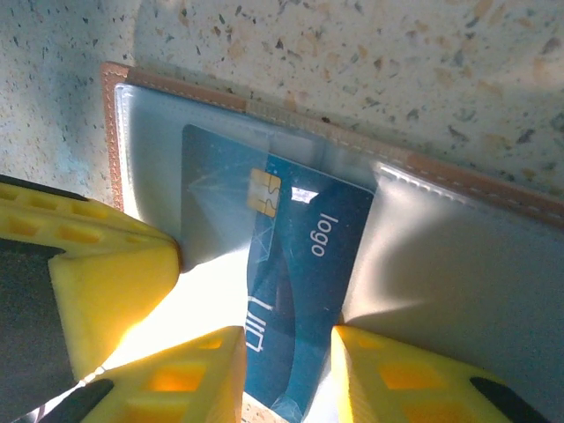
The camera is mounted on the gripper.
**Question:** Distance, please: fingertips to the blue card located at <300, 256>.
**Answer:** 2.6 centimeters

